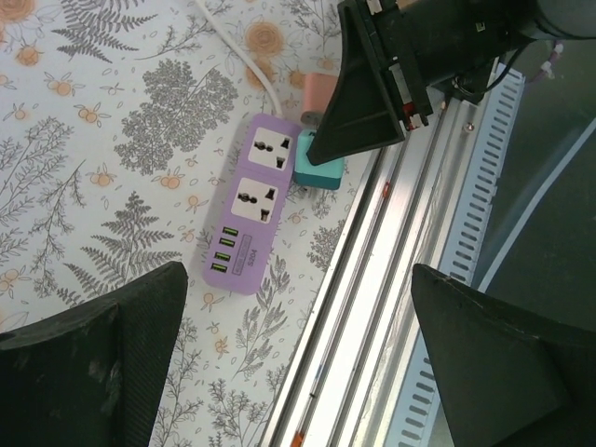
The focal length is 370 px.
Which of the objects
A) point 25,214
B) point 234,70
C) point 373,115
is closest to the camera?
point 373,115

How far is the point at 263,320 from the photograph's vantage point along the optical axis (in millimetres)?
325

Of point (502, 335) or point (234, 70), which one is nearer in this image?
point (502, 335)

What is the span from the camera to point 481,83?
1.319ft

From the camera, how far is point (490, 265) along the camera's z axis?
1.223 ft

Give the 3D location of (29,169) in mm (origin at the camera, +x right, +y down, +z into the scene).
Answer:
(-231, -47, 315)

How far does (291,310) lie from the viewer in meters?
0.331

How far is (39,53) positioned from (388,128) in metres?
0.325

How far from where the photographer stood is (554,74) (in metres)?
0.432

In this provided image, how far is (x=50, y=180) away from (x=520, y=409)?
0.363m

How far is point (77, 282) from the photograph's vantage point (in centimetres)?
30.5

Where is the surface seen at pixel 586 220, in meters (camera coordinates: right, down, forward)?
(0.324, -0.004, 0.401)

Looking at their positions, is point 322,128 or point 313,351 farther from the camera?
point 313,351

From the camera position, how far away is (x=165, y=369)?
12.7 centimetres

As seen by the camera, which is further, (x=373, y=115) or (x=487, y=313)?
(x=373, y=115)

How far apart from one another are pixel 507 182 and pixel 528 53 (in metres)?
0.169

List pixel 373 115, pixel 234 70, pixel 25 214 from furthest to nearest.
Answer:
pixel 234 70 > pixel 25 214 > pixel 373 115

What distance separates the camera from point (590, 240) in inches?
15.63

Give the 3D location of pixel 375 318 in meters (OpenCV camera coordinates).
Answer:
(0.077, 0.088, 0.344)

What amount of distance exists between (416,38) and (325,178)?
0.132 metres

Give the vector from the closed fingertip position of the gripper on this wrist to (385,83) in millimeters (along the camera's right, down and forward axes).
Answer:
(59, -113, 94)

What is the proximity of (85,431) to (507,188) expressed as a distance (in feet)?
1.402

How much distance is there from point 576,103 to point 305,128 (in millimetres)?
335

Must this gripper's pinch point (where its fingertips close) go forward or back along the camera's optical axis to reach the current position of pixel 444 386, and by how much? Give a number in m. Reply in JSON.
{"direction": "back", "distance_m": 0.036}

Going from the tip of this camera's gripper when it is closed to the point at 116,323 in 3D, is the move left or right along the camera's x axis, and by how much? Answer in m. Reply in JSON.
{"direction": "left", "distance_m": 0.047}

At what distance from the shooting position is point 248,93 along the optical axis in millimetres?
363

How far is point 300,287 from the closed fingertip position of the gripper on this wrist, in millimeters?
191
